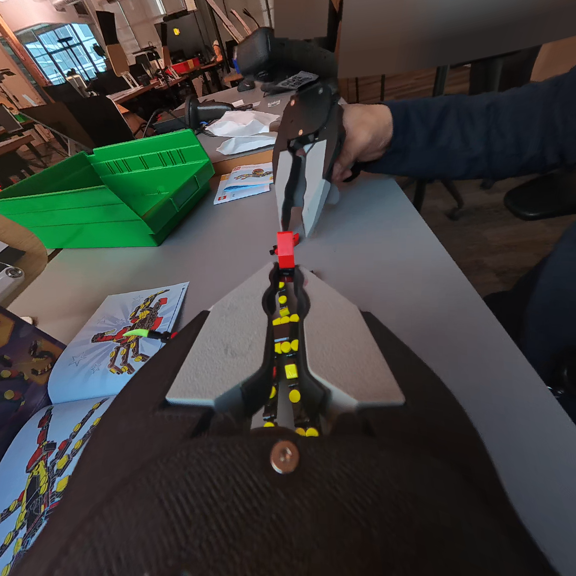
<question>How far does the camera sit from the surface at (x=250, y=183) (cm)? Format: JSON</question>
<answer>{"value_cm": 44.7}</answer>
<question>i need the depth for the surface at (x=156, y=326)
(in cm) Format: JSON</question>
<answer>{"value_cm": 24.7}</answer>
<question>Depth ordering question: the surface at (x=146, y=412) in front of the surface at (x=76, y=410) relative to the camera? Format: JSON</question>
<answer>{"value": true}</answer>
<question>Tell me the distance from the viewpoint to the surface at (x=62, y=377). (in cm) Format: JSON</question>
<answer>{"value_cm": 21.4}</answer>
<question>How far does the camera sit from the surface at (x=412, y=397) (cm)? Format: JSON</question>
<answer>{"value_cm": 6.5}</answer>
